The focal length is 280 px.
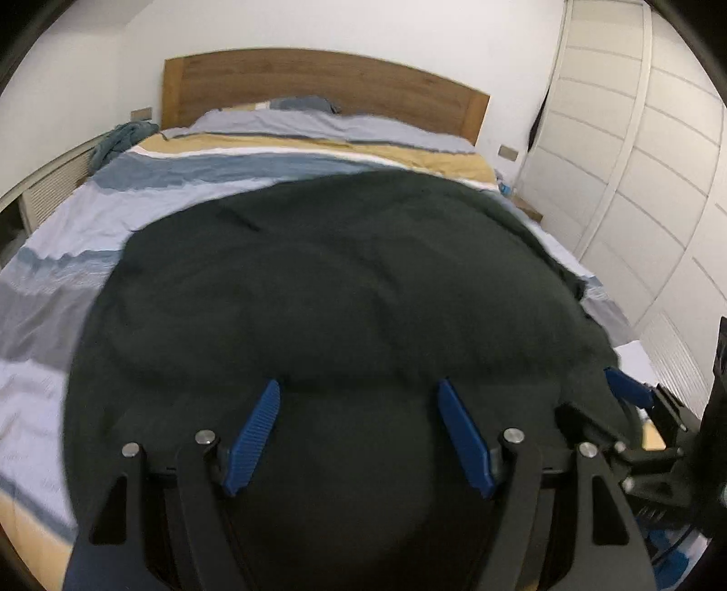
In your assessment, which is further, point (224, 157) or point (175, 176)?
point (224, 157)

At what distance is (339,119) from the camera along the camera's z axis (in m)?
1.089

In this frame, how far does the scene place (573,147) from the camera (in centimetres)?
111.1

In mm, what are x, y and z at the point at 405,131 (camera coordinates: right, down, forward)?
(213, -824, 1131)

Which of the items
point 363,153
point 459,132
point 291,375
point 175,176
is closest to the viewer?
point 291,375

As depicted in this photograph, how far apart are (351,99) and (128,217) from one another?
125.6cm

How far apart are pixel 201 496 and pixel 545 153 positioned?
208.9cm

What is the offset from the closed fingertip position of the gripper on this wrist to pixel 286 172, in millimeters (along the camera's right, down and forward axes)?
(-203, -398, 554)

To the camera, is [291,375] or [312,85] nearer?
[291,375]

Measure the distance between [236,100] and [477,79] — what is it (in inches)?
53.80

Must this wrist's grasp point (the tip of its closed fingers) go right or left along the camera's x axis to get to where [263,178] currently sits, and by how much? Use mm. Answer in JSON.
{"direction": "left", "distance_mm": 244}

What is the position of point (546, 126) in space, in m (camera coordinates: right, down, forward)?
(1.249, -1.195, 1.264)

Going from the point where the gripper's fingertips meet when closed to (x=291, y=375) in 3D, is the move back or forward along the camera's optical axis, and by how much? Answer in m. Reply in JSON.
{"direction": "back", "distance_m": 0.021}

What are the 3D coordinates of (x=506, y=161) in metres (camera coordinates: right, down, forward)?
(1.008, -0.989, 1.549)

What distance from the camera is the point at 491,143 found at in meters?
1.453

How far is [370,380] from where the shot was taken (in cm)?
11.4

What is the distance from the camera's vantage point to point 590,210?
1089 mm

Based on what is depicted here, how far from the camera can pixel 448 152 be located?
3.704ft

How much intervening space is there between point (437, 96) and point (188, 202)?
1425mm

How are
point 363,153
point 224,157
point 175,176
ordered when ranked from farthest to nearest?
point 363,153
point 224,157
point 175,176

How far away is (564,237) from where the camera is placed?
1.305 meters

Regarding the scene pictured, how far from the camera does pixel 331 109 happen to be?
3.822 feet

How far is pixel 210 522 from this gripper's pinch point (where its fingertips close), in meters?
0.098

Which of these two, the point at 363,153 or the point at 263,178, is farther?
the point at 363,153

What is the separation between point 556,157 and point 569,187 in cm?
23.2

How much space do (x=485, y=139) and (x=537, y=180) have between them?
0.447 meters

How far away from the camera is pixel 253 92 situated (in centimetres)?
105.0
